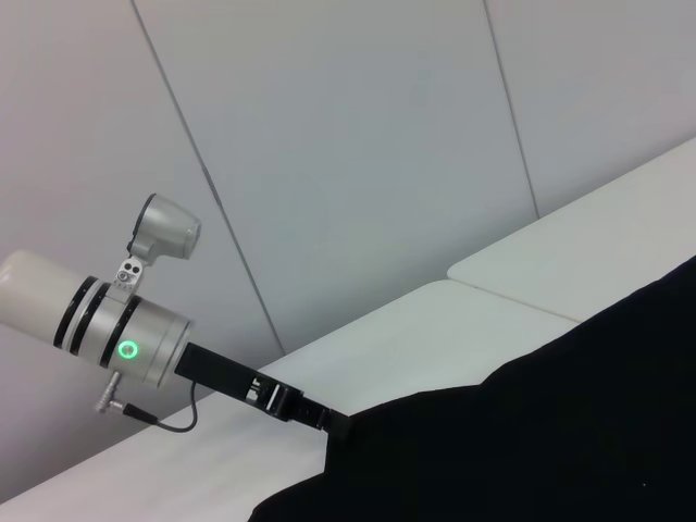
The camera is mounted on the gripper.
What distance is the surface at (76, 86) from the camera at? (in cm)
67.7cm
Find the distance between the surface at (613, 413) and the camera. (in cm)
46.2cm
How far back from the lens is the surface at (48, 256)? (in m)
0.706m
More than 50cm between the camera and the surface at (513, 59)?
yes
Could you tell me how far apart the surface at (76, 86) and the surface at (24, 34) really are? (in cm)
6.5cm
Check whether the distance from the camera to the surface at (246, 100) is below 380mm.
no
